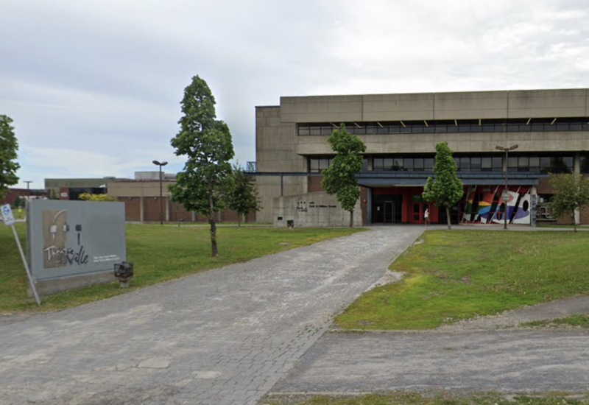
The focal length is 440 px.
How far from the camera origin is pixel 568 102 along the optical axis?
1837 inches

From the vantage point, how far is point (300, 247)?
23547 millimetres

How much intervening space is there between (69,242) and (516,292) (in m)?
12.4

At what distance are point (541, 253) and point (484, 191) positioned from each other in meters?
29.5

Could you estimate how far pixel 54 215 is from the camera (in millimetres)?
12734

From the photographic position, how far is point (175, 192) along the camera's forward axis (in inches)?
759

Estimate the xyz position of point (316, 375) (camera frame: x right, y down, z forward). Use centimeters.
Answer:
(31, 237, 607)

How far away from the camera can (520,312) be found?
9.26m

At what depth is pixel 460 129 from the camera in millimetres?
49844

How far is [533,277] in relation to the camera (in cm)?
1266

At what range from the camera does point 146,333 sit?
8.55 m

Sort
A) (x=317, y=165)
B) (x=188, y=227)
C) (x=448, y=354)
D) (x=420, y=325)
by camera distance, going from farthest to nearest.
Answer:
(x=317, y=165) > (x=188, y=227) > (x=420, y=325) > (x=448, y=354)

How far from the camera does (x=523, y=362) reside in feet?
20.2

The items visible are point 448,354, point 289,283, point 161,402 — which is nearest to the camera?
point 161,402

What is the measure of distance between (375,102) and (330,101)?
5.18m

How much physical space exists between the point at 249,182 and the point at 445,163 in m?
21.8

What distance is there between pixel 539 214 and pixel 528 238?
906 inches

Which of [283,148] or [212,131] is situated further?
[283,148]

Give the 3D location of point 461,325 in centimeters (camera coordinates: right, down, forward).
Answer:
(317, 234, 843)

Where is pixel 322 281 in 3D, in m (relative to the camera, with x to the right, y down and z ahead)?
(0.88, 2.51, 14.11)

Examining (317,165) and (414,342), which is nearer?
(414,342)

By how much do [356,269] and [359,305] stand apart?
554 centimetres

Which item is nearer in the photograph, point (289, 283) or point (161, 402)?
point (161, 402)
